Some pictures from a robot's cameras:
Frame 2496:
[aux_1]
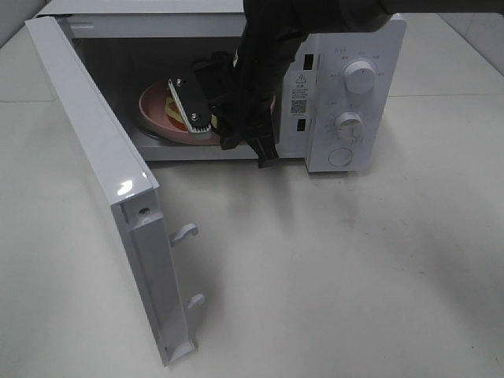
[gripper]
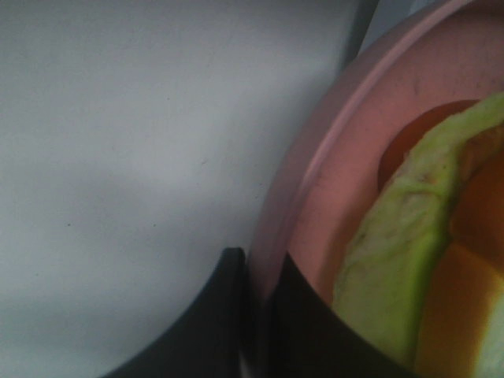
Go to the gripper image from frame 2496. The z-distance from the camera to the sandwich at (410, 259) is 12 cm.
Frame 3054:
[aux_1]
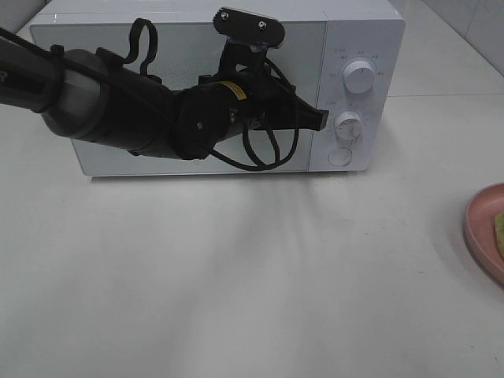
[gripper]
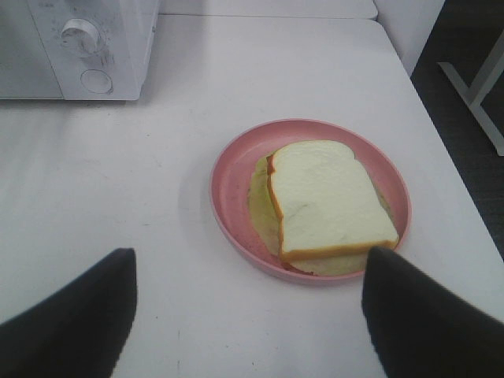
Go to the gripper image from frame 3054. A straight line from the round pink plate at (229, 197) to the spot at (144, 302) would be 14 cm long.
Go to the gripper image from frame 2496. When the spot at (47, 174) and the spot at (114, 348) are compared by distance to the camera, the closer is the spot at (47, 174).
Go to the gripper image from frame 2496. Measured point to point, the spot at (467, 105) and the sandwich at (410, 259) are 6 cm apart.
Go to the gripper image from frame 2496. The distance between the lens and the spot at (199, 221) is 22 cm.
